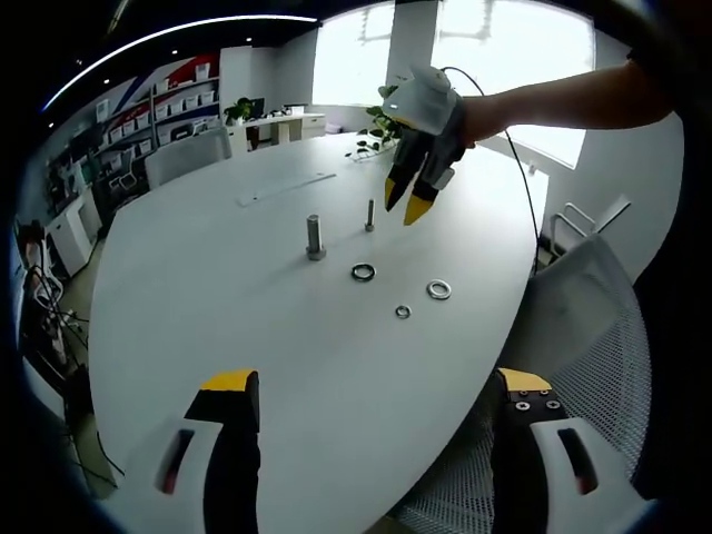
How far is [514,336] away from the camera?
276 millimetres

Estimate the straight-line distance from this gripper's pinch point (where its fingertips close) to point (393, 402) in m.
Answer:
0.112

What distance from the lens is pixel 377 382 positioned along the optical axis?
0.218 m

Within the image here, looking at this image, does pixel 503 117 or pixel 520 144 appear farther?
pixel 520 144

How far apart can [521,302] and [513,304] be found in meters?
0.042

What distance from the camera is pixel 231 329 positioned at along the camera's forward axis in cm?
24.5

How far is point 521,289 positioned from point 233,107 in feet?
9.826

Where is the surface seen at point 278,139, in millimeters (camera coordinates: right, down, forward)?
(-1070, -1570, 2322)

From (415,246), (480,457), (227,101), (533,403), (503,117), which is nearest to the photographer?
(533,403)

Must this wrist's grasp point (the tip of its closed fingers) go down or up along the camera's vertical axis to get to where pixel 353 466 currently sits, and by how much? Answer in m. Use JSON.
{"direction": "down", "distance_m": 0.109}

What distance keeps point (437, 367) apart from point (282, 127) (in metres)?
2.902

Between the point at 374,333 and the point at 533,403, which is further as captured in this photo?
the point at 374,333

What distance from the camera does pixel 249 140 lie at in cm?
228.6

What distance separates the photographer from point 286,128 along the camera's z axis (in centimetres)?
227.4

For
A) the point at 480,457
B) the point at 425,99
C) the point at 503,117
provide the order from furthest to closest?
the point at 503,117 > the point at 425,99 > the point at 480,457

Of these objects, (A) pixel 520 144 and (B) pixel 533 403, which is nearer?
(B) pixel 533 403

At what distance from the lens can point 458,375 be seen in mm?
226

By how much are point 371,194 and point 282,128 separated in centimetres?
247.2

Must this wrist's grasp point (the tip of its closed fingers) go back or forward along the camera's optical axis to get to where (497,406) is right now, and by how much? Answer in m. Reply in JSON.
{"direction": "back", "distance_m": 0.035}

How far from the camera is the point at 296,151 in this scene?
86.4 cm

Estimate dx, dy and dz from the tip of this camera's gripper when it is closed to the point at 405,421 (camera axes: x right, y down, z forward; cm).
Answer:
(3.1, 8.1, 7.3)

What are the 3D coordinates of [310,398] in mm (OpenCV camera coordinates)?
(-56, 122, 199)

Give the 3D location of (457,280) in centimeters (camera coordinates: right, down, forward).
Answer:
(13.5, 1.3, 34.1)

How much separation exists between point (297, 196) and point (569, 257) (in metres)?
0.583

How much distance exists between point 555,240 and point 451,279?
1.337 m

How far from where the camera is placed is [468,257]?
0.388m

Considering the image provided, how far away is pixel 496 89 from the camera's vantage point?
151.3 cm
